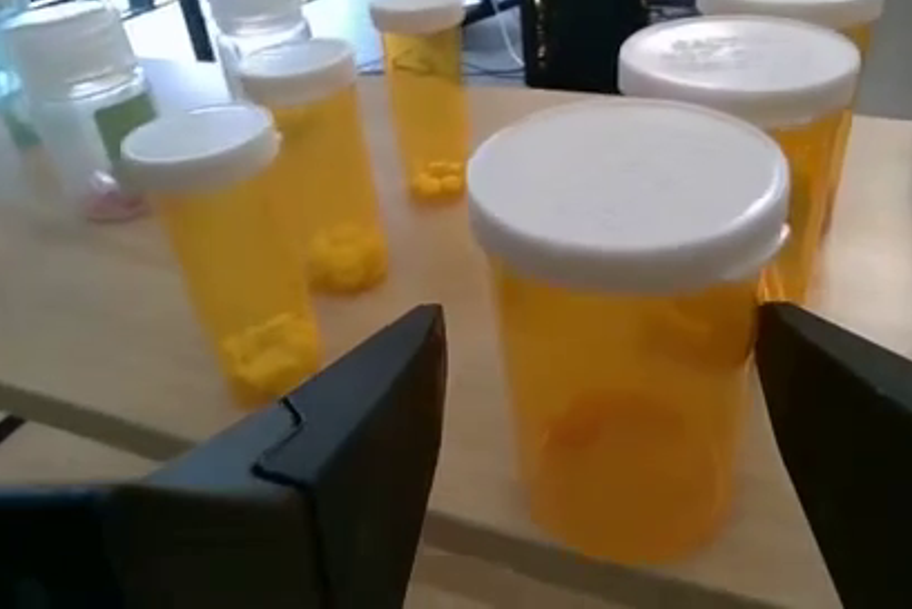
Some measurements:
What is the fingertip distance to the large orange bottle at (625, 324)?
1.8 cm
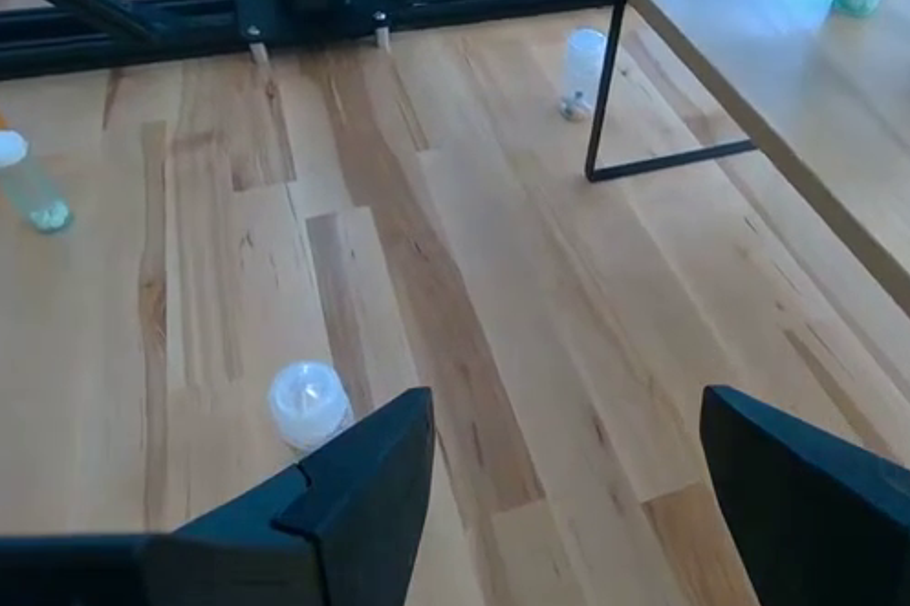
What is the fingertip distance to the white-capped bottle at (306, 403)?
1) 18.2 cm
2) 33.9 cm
1) 18.2 cm
